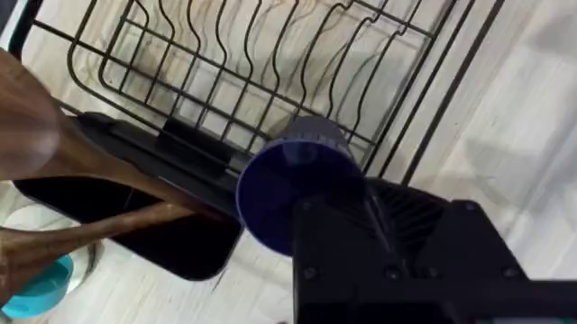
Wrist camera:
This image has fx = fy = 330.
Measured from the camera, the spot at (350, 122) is 32.0 cm away.
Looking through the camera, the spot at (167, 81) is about 32.5 cm away.
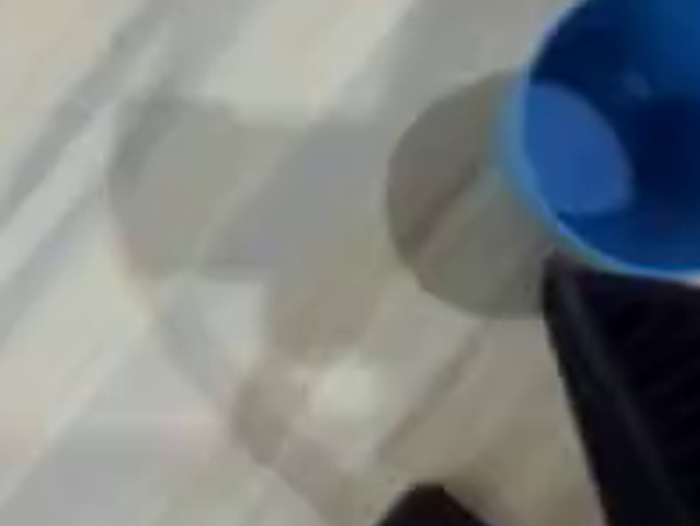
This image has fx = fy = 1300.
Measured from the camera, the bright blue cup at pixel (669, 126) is 39.4 cm away.
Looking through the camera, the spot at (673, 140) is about 39.3 cm away.
